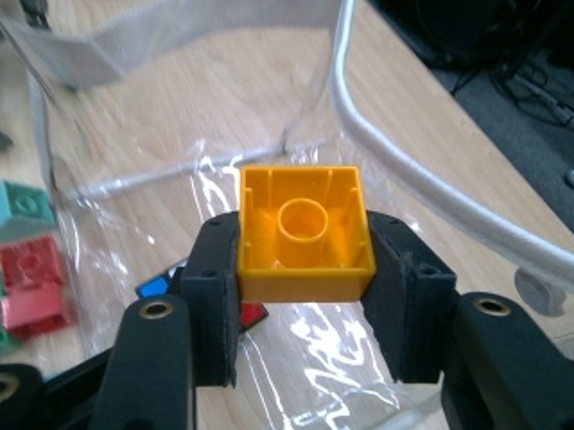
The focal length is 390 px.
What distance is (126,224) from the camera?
0.291m

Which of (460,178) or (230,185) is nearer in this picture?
(230,185)

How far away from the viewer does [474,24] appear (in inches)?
59.39

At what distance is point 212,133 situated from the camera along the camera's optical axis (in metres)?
0.356

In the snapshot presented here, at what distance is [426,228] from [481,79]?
1.646m

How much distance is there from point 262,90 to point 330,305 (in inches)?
9.00

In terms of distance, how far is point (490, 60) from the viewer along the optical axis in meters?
1.667

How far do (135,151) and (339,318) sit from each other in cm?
21.7

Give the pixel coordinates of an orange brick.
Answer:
(304, 233)

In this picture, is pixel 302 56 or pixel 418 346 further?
pixel 302 56

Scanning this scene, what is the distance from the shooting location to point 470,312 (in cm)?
6.5

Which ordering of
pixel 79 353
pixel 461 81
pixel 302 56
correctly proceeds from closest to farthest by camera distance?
pixel 79 353 < pixel 302 56 < pixel 461 81

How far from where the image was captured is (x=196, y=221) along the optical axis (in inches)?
12.09

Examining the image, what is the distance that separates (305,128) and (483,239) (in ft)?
0.967

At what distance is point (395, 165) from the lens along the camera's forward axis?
0.345 ft

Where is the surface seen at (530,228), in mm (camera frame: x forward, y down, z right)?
(394, 13, 239)

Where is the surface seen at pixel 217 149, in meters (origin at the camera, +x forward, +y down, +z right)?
(0.348, -0.059, -0.062)

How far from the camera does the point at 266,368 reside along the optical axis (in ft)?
0.869
